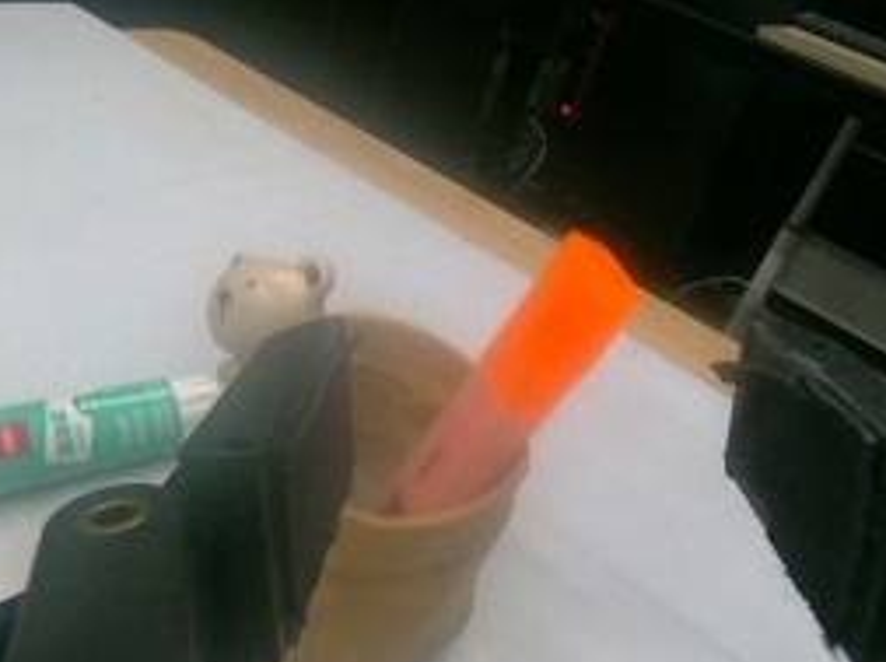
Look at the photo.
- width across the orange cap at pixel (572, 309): 0.020 metres
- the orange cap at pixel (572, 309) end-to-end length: 0.040 metres
